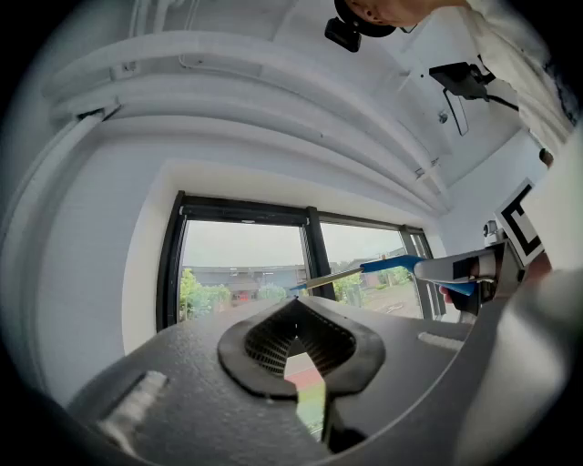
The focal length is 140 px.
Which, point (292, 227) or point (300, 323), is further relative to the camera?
point (292, 227)

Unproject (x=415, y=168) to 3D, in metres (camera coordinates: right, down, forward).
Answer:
(1.234, -0.620, 1.049)

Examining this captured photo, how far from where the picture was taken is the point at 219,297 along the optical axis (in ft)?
2.296

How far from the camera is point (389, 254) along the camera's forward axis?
1.505 m

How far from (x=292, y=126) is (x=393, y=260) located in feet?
2.611

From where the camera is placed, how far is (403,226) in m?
1.786

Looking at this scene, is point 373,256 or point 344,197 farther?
point 373,256

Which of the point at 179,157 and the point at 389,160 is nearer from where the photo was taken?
the point at 179,157

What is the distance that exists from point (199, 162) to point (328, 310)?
765 millimetres

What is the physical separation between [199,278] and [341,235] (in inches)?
45.37

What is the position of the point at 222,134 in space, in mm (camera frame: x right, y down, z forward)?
(-390, -529, 618)

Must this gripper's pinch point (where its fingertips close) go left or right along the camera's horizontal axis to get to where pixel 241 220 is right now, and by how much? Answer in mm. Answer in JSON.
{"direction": "left", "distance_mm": 325}

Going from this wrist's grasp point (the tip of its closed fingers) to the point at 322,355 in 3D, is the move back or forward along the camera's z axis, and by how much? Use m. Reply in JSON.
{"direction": "back", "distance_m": 0.037}

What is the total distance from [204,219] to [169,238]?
0.740 feet

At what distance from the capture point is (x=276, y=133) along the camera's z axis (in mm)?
670

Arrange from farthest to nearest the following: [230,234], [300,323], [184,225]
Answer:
[230,234] → [184,225] → [300,323]

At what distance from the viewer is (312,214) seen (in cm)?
102.7

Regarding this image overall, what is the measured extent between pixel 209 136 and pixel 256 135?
0.257 m

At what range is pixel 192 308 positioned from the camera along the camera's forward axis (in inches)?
24.05

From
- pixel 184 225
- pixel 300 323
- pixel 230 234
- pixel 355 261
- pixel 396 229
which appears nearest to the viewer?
pixel 300 323

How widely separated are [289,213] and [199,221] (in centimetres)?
62.0

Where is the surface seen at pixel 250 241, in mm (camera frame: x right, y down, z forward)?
(-289, 78, 886)

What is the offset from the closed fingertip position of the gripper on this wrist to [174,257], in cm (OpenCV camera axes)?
(-61.2, 8.5, 45.3)

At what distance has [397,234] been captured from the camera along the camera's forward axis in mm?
1802

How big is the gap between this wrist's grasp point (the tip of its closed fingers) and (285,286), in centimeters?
83.7

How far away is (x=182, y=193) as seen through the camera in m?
0.681

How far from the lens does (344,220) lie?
49.14 inches
